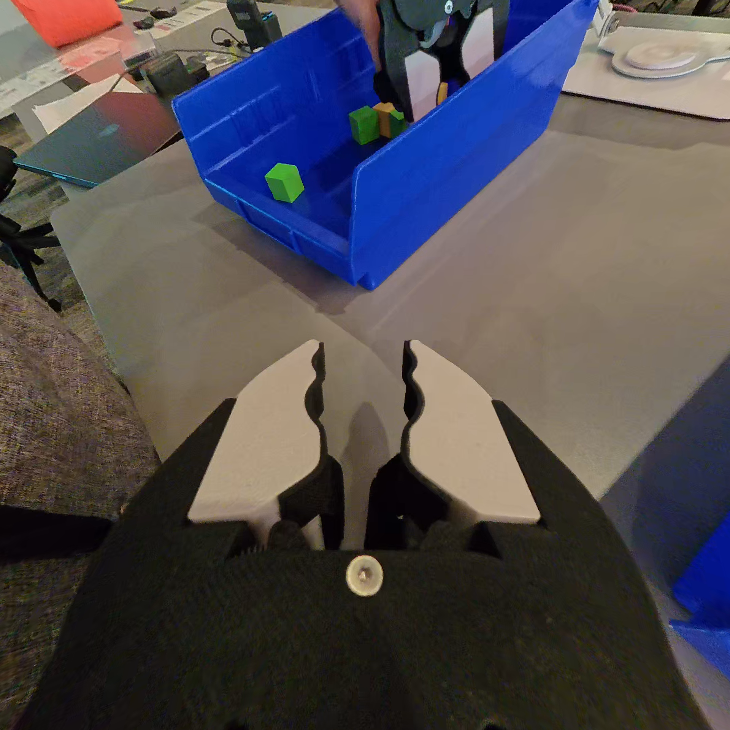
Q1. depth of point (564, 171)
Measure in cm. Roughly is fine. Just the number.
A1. 28

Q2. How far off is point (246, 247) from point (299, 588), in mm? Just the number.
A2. 316

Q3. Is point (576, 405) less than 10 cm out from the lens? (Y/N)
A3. N

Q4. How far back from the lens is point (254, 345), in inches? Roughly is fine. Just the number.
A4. 10

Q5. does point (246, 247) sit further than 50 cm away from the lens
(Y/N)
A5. N

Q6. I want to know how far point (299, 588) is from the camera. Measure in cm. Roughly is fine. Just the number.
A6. 5

